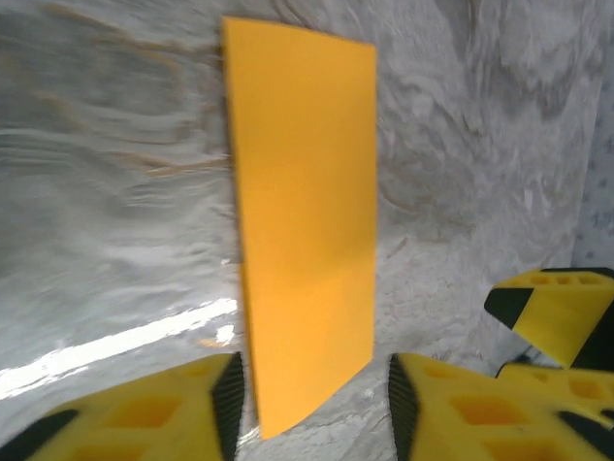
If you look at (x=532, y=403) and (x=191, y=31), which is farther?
(x=191, y=31)

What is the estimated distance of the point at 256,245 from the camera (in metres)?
0.174

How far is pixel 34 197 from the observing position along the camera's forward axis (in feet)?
0.377

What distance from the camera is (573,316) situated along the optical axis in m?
0.202

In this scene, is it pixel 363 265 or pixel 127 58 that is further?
pixel 363 265

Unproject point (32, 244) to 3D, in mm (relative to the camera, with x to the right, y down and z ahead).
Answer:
(-84, 4, 117)

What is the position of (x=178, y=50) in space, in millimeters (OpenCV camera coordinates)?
(-46, -64, 135)

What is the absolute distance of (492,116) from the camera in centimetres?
31.2

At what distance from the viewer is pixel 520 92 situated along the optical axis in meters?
0.341

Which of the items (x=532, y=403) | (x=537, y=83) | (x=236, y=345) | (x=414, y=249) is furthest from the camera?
(x=537, y=83)

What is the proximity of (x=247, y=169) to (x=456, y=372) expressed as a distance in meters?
0.117

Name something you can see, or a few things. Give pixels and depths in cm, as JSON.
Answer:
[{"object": "paper", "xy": [304, 211], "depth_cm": 19.0}]

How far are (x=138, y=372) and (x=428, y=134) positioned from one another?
21.5 cm

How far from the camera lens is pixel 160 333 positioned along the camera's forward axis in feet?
0.493

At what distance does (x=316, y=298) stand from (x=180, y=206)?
93 mm

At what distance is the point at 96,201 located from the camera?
4.98 inches

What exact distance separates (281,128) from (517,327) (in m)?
0.172

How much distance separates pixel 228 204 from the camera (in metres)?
0.161
